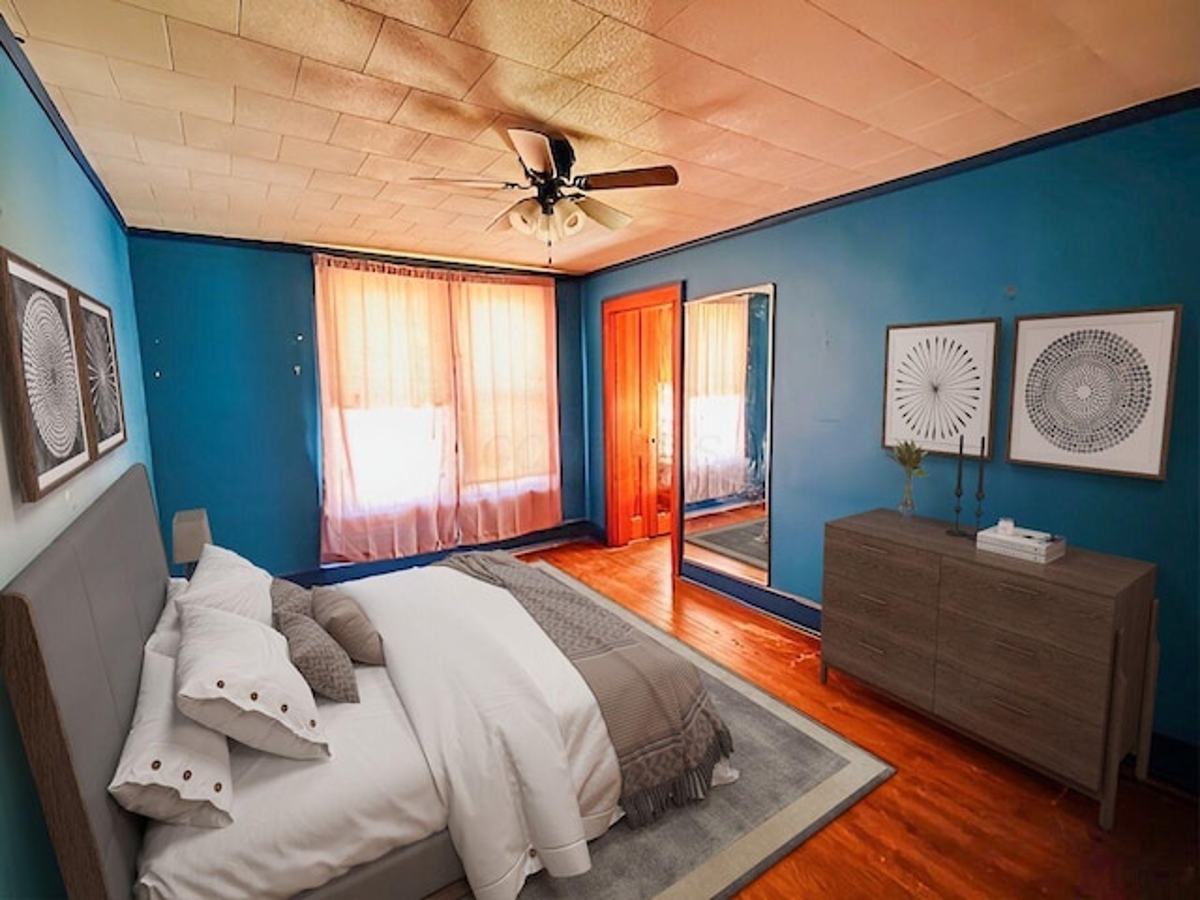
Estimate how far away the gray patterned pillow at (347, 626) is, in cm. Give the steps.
Endpoints: (314, 588), (384, 665)
True span ≈ 39.9 cm
Apparent span = sqrt((384 - 314)^2 + (665 - 588)^2) = 104 px
Focal length ≈ 550 px
Depth = focal length * true span / apparent span = 550 * 39.9 / 104 = 211.0 cm
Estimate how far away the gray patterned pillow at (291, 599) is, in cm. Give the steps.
Endpoints: (270, 596), (311, 596)
True span ≈ 17.6 cm
Apparent span = 311 - 270 = 41 px
Depth = focal length * true span / apparent span = 550 * 17.6 / 41 = 236.1 cm
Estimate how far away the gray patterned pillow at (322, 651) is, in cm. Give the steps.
Endpoints: (288, 611), (352, 704)
True span ≈ 38.0 cm
Apparent span = sqrt((352 - 288)^2 + (704 - 611)^2) = 113 px
Depth = focal length * true span / apparent span = 550 * 38.0 / 113 = 185.0 cm
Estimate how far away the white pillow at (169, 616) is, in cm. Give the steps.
Endpoints: (179, 577), (159, 654)
True span ≈ 27.5 cm
Apparent span = sqrt((179 - 159)^2 + (654 - 577)^2) = 80 px
Depth = focal length * true span / apparent span = 550 * 27.5 / 80 = 189.1 cm
